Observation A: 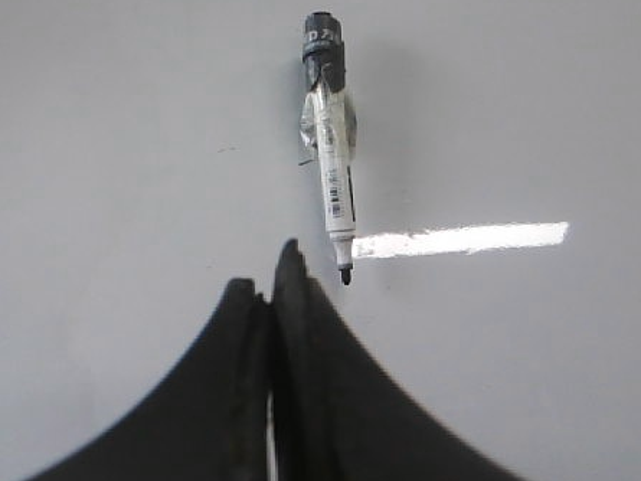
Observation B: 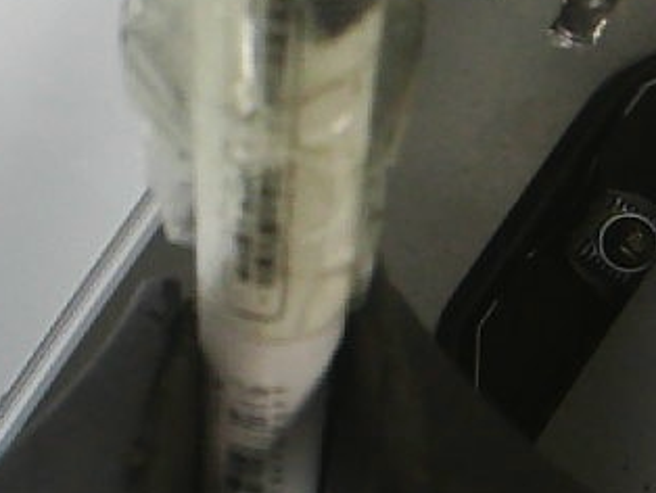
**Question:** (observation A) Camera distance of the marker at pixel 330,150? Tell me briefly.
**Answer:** I'd say 34.9cm.

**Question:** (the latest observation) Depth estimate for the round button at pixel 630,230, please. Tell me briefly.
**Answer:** Roughly 87.3cm from the viewpoint.

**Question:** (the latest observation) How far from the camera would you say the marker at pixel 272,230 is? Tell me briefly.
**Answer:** 9.7cm or so.

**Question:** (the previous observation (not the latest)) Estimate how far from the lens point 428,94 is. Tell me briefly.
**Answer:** 37.8cm from the camera.

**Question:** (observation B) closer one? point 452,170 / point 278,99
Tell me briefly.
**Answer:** The nearer one is point 278,99.

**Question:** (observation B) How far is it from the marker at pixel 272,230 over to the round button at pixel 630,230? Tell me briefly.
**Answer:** Roughly 81.6cm.

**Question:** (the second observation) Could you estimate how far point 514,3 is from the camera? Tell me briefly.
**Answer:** It's roughly 103.0cm from the lens.

